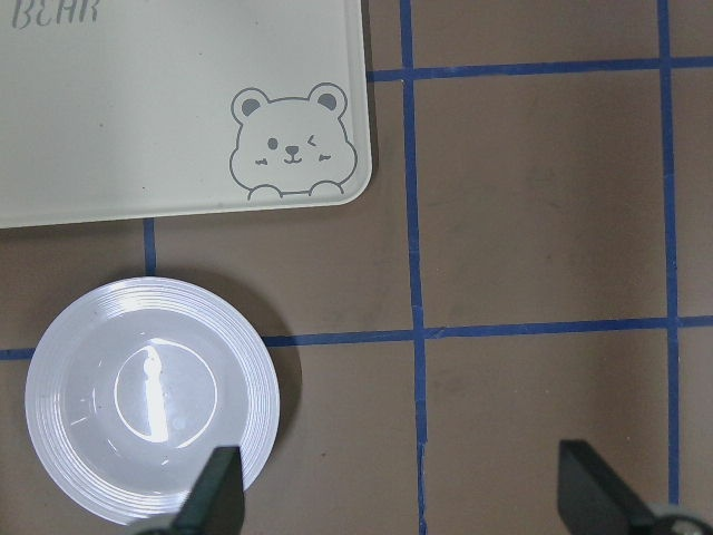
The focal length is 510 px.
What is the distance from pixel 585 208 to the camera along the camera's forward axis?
47.6 cm

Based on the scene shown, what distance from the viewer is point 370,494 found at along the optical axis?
0.48 metres

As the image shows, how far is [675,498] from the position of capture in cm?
48.7

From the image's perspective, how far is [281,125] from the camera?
47.1 cm

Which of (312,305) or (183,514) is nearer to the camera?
(183,514)

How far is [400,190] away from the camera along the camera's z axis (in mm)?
475

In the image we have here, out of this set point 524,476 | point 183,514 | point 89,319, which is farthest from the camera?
point 524,476

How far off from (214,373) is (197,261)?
0.10 meters

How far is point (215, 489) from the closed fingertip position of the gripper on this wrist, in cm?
6.0

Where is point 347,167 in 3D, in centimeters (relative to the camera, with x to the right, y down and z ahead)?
(-1.5, -8.8, 47.3)

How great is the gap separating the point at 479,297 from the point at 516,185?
0.11 m

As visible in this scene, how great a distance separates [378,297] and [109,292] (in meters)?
0.24

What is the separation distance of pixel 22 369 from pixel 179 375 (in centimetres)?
15.0

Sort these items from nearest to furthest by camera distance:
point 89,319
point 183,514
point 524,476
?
point 183,514 → point 89,319 → point 524,476

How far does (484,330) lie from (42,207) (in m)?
0.42

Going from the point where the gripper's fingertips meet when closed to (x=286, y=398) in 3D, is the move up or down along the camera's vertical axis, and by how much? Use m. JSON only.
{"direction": "down", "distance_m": 0.066}

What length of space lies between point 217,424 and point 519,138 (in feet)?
1.26

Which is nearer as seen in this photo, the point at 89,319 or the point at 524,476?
the point at 89,319

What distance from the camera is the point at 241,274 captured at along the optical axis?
0.48 metres

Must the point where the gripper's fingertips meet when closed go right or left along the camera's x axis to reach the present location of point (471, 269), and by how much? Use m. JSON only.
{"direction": "right", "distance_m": 0.090}

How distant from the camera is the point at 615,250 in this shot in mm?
478

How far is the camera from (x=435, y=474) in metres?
0.48

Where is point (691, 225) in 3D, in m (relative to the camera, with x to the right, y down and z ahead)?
(0.305, -0.036, 0.477)

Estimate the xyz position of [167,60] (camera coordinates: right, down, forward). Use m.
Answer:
(-0.178, -0.185, 0.468)

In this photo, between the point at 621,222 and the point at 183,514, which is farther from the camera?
the point at 621,222

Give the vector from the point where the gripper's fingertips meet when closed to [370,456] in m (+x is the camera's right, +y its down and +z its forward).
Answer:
(-0.004, 0.121, 0.324)

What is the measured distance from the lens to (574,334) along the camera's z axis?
48.1 centimetres
